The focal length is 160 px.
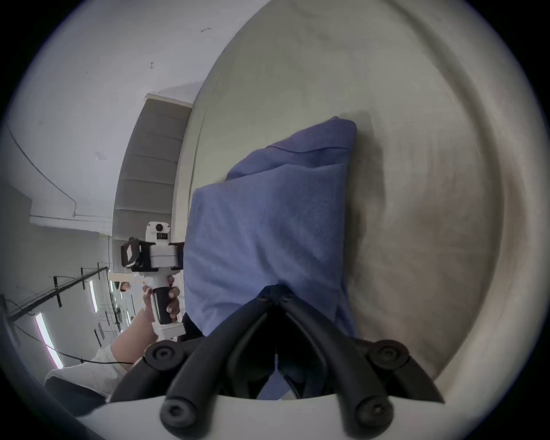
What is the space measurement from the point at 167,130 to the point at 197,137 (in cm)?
64.9

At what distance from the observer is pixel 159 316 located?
21.3 centimetres

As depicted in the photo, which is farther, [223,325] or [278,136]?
[278,136]

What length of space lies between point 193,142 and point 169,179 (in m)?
0.474

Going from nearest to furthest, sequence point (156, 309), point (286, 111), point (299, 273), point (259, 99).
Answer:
point (299, 273)
point (286, 111)
point (259, 99)
point (156, 309)

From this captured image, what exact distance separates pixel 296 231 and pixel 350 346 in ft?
0.238

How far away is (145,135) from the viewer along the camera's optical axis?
68.0 centimetres

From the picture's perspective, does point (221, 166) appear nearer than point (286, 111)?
No

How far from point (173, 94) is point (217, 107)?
0.975m

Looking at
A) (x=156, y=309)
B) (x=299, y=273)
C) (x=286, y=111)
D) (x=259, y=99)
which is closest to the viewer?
(x=299, y=273)

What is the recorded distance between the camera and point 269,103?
0.147 metres

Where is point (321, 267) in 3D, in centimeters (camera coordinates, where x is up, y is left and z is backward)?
(-2.9, -2.9, -9.5)

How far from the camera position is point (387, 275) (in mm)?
73

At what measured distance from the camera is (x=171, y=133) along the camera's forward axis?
788 mm

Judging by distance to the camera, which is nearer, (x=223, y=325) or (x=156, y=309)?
(x=223, y=325)

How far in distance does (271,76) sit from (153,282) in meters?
0.360

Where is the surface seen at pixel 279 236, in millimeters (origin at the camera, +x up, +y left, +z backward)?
(-11, -3, -108)

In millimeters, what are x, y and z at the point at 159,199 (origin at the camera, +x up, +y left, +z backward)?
(113, 629, -739)

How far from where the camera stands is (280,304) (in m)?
0.080

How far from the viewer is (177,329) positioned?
0.221 meters

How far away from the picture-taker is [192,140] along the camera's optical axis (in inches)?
18.36

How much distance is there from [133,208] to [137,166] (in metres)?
0.239

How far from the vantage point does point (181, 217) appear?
1.491ft
